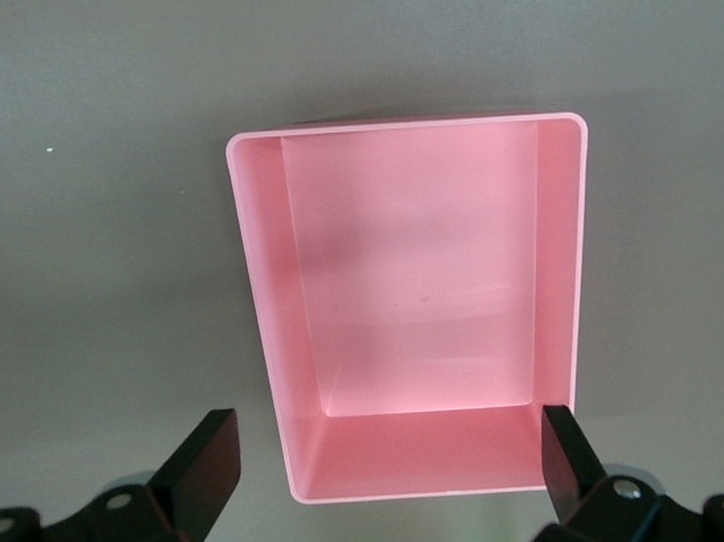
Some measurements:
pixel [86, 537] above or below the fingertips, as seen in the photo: Below.
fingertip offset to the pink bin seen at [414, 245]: Right: 0.4cm, up: 0.9cm, forward: 30.8cm.
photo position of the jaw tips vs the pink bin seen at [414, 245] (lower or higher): Lower.
